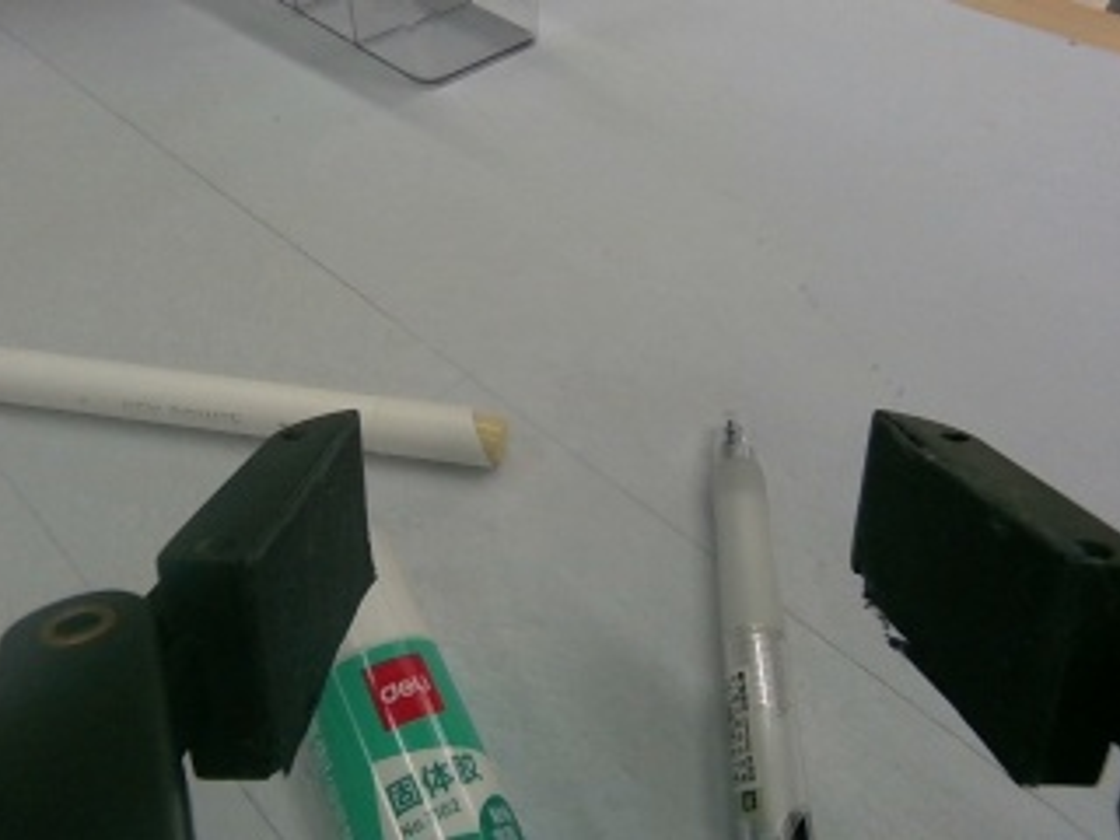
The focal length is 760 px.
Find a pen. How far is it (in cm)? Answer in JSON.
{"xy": [771, 799], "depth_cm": 12.3}
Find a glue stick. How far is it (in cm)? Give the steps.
Pixel: (407, 775)
Edge pixels: (313, 752), (452, 685)
Size in the image = sqrt((452 - 313)**2 + (752 - 685)**2) = 154 px
True size ~ 2.3 cm
Distance = focal length * true size / size in the image = 760 * 2.3 / 154 = 11.4 cm
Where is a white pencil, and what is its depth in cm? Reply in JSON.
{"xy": [43, 379], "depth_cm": 17.3}
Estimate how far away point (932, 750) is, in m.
0.137
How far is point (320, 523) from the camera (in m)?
0.081
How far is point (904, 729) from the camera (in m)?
0.139
